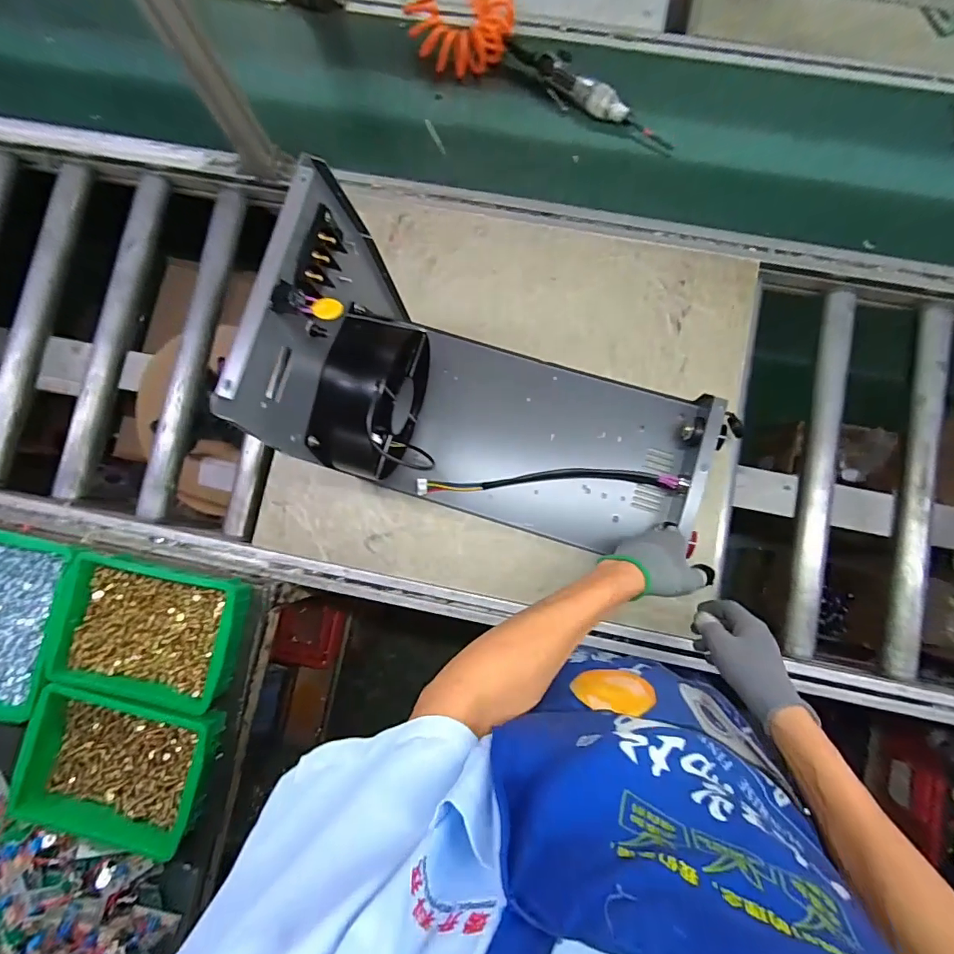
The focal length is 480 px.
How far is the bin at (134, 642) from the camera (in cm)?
72.2
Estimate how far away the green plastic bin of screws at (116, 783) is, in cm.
70.1
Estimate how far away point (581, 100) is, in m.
0.78
